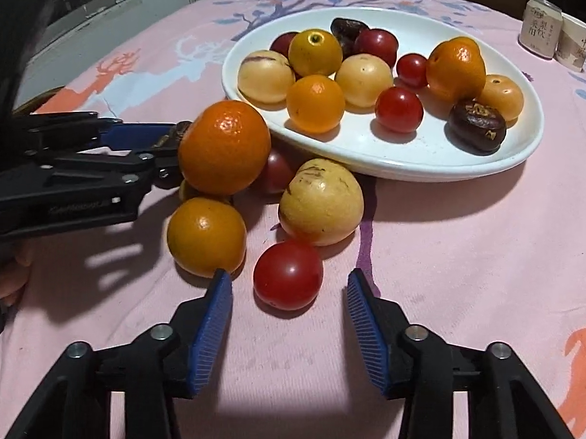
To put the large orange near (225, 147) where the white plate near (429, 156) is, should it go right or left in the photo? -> right
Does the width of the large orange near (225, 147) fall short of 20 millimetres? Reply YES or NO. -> NO
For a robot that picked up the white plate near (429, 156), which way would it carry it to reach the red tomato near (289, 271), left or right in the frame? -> left
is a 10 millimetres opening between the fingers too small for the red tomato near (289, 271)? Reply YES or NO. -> YES
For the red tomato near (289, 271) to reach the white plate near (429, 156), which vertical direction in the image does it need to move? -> up
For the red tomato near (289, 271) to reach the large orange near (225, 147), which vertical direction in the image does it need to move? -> up
